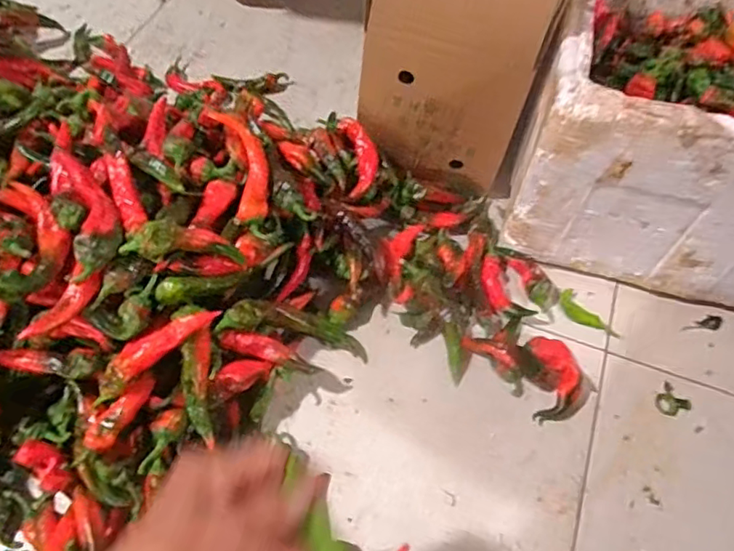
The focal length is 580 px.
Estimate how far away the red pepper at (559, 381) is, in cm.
61.3
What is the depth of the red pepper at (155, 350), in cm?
52.1
